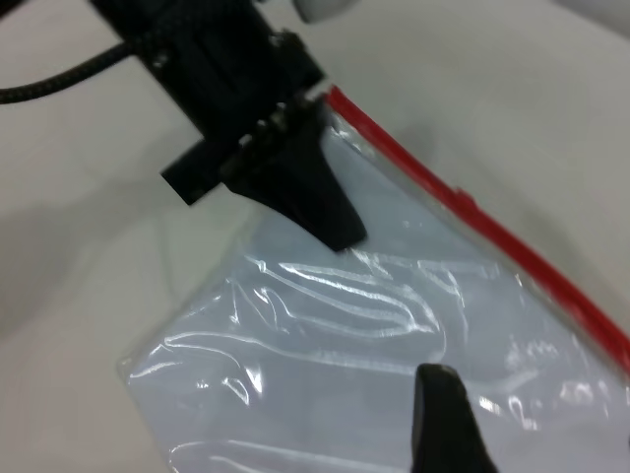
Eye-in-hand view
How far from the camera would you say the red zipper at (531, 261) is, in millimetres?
roughly 345mm

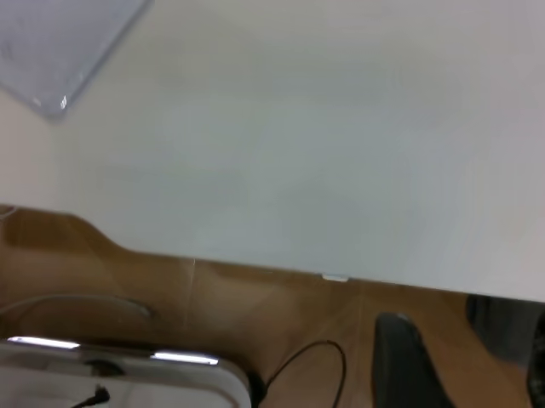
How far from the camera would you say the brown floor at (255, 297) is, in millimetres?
roughly 902mm

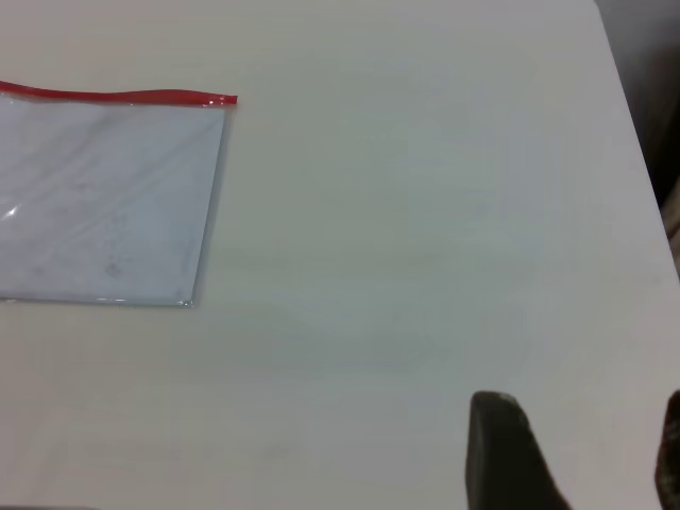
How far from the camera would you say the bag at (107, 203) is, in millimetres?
roughly 572mm

